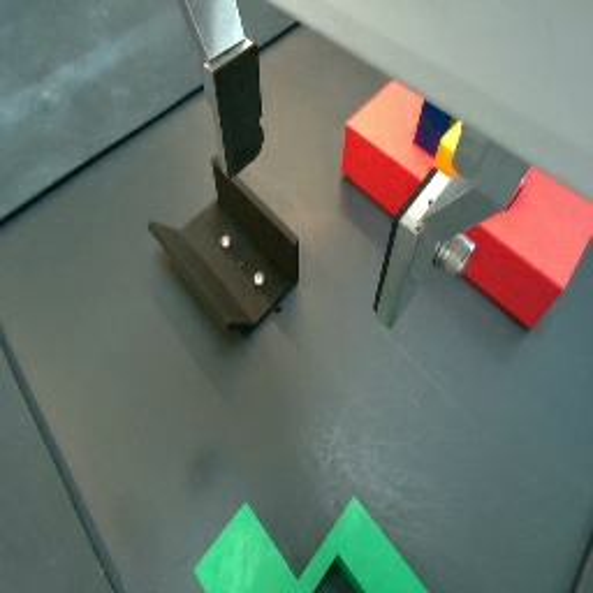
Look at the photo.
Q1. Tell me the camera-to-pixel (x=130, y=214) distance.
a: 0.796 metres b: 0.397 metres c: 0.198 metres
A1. b

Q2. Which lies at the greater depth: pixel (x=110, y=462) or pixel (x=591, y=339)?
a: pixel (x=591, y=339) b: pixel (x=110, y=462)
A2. a

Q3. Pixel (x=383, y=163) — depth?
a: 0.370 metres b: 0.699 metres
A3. a

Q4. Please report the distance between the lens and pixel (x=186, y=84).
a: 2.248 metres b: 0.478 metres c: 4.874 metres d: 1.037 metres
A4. b

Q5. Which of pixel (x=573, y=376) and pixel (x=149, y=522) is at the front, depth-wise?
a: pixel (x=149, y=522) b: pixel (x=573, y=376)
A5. a

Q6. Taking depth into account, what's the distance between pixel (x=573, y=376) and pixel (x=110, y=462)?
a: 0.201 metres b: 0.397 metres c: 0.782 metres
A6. b

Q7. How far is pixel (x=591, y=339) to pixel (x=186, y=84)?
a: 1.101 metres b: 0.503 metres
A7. b

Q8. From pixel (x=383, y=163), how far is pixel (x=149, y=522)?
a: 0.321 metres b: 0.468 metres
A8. a

